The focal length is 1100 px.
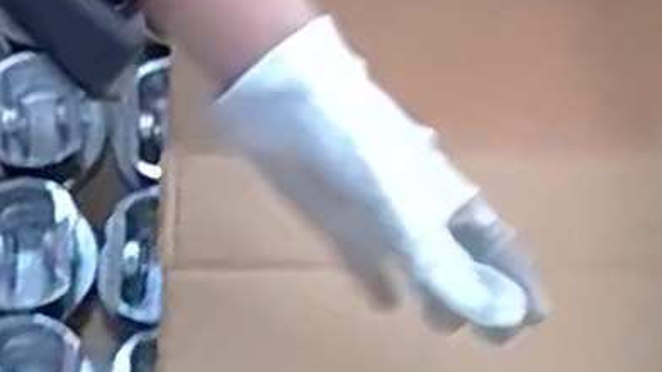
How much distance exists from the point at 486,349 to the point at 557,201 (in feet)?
0.38

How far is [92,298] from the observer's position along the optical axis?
0.79m

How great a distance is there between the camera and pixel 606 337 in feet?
2.43

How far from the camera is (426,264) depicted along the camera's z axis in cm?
41.8

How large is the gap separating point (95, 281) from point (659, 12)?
0.45 m

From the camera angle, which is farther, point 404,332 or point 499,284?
point 404,332

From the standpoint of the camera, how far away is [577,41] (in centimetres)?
81.2

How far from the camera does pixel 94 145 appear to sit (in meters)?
0.82

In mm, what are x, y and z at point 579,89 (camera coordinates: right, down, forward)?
(176, -69, 804)

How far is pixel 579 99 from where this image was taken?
800 millimetres

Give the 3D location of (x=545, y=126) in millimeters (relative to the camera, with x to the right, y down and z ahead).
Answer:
(150, -42, 792)

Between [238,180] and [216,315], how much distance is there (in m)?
0.10

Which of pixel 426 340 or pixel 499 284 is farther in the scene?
pixel 426 340

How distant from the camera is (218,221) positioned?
0.76 metres

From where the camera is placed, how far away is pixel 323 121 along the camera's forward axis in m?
0.43

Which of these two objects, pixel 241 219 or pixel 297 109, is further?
pixel 241 219

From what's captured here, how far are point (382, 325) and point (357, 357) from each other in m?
0.03

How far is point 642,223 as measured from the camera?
2.522 feet

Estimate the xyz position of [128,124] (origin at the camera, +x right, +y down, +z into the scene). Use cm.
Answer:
(-15.1, -4.5, 81.2)

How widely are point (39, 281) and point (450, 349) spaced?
296 millimetres

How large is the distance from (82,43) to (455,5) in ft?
1.45
